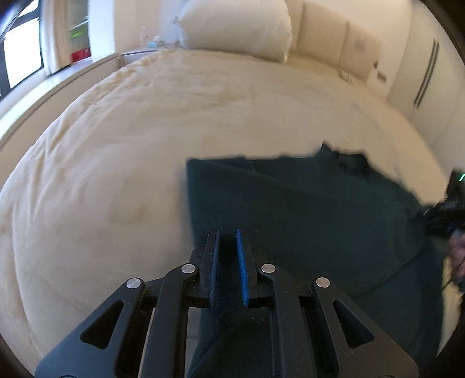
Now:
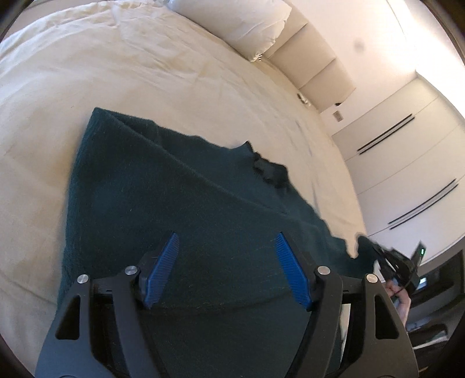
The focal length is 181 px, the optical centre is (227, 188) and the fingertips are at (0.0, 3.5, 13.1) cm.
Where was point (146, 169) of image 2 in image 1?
[256, 192]
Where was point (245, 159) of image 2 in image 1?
[328, 160]
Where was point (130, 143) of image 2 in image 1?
[235, 177]
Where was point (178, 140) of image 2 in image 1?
[269, 162]
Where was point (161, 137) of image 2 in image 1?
[254, 166]
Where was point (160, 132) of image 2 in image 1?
[252, 162]
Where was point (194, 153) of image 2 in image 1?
[286, 169]
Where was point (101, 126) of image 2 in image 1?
[204, 172]
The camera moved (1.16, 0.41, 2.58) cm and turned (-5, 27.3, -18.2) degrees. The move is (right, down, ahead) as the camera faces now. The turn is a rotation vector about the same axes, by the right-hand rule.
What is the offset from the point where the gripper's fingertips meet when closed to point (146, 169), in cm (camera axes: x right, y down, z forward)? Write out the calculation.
In image 1: (256, 192)
Lens distortion: too large to triangulate
Depth by eye ≈ 13.9 cm
Right of the camera ≈ -6.8 cm
Down from the camera ≈ -1.6 cm
From the fingertips = (right, down, depth) - fingertips = (-6.8, -1.6, 13.9) - (0.0, 3.5, 13.1) = (-6.8, -5.1, 0.8) cm
If I closed now, would that point be between the fingertips? no
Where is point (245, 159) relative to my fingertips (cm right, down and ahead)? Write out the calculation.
In image 1: (328, 160)
Lens distortion: too large to triangulate
Depth by eye ≈ 26.0 cm
Right of the camera = (x - centre x) * depth / focal length = (245 - 227) * 26.0 / 181 = 2.6 cm
Down from the camera = (y - centre y) * depth / focal length = (159 - 188) * 26.0 / 181 = -4.2 cm
From the fingertips = (right, down, depth) - fingertips = (2.6, -4.2, 26.0) - (0.0, 3.5, 13.1) = (2.6, -7.7, 12.9) cm
If I closed now, would that point be between the fingertips? no
